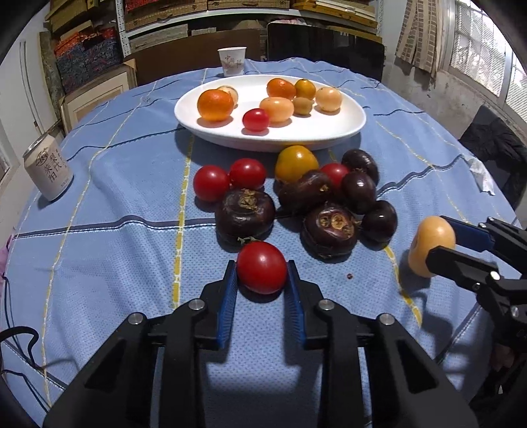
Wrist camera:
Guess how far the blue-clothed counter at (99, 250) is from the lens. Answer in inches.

roughly 5.4in

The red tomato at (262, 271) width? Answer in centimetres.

roughly 2.9cm

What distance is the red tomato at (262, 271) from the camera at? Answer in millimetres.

roughly 106mm

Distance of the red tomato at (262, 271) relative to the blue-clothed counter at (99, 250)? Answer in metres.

roughly 0.147m

